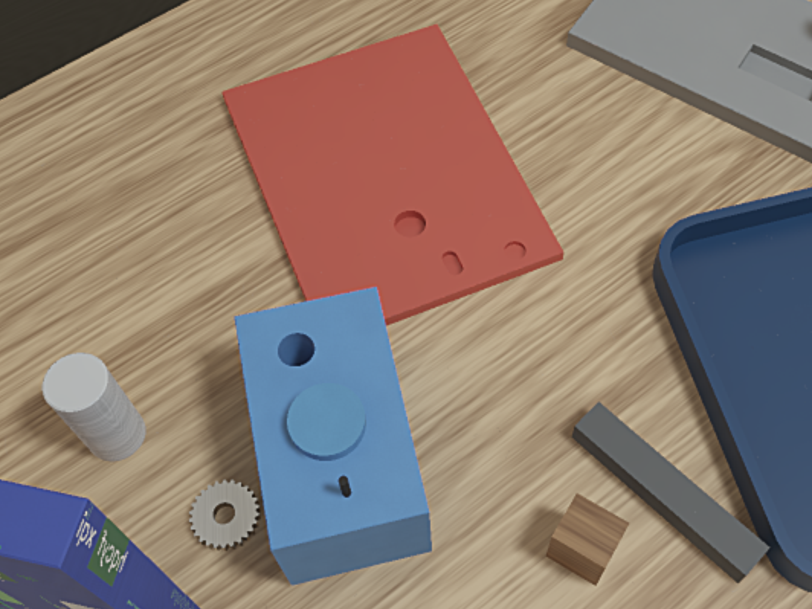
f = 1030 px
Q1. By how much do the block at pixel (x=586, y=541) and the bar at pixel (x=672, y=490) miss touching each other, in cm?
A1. Roughly 2.7 cm.

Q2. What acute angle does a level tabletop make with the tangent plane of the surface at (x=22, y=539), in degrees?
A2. Roughly 0 degrees.

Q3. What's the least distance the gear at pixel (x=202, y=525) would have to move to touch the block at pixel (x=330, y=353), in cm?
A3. Roughly 1.0 cm.

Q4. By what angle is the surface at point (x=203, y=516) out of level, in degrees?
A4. Roughly 0 degrees.

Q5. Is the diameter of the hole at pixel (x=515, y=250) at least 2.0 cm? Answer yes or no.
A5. No.

